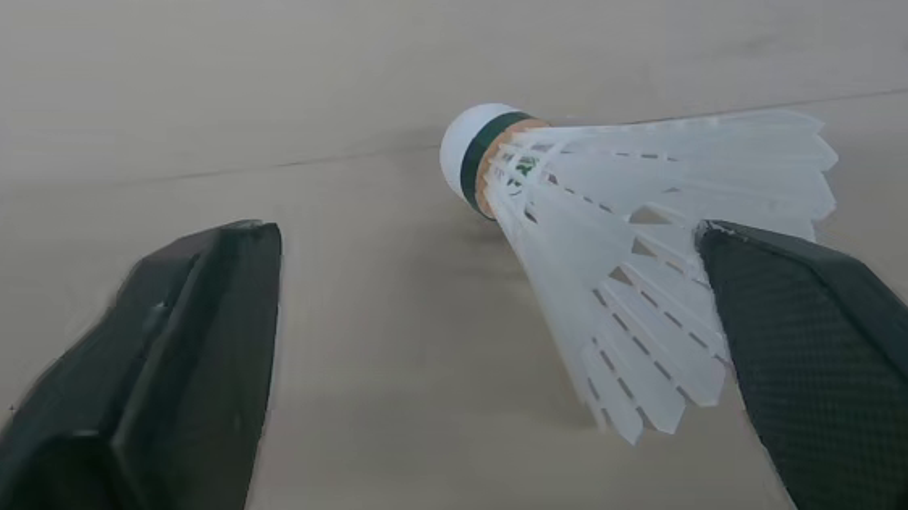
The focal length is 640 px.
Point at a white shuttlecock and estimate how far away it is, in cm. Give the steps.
Pixel: (600, 209)
Edges: (632, 443), (639, 125)
Size in pixels = √((639 - 632)² + (443 - 125)²) = 318 px
Real size ≈ 6.0 cm
Depth = focal length · real size / size in pixels = 640 · 6.0 / 318 = 12.1 cm
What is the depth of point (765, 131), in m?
0.131
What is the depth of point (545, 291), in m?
0.122
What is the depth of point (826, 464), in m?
0.070
